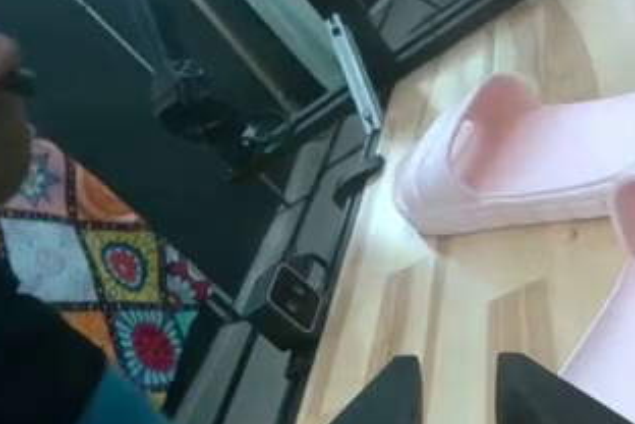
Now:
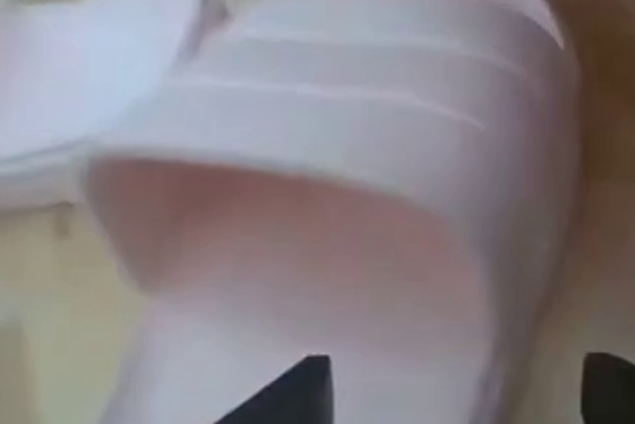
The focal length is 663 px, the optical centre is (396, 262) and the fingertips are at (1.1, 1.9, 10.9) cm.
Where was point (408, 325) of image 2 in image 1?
out of view
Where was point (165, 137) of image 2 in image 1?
out of view
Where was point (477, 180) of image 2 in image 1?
out of view
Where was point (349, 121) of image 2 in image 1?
out of view
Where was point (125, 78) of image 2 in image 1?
[628, 147]
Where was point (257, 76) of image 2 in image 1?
out of view
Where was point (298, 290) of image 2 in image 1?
out of view
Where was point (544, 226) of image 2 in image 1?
out of view
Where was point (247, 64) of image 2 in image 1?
out of view
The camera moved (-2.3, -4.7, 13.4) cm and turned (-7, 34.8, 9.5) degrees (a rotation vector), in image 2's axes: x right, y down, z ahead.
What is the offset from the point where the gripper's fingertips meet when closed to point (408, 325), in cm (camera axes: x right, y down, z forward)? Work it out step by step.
Same point in image 1: out of view, so can't triangulate
Depth ≈ 13.4 cm
Right of the camera = (x − centre x) × depth ÷ focal length = (408 − 396) × 13.4 ÷ 663 = 0.2 cm
Down from the camera = (y − centre y) × depth ÷ focal length = (325 − 262) × 13.4 ÷ 663 = 1.3 cm
Offset = (right, down, depth) − fingertips = (0.2, 1.3, 13.4) − (1.1, 1.9, 10.9) = (-0.9, -0.6, 2.5) cm
Between the fingers? no
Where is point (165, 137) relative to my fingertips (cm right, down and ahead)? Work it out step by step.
Same point in image 1: out of view, so can't triangulate
Depth ≈ 12.7 cm
Right of the camera = (x − centre x) × depth ÷ focal length = (165 − 396) × 12.7 ÷ 663 = -4.4 cm
Down from the camera = (y − centre y) × depth ÷ focal length = (137 − 262) × 12.7 ÷ 663 = -2.4 cm
Offset = (right, down, depth) − fingertips = (-4.4, -2.4, 12.7) − (1.1, 1.9, 10.9) = (-5.5, -4.3, 1.8) cm
Between the fingers? no
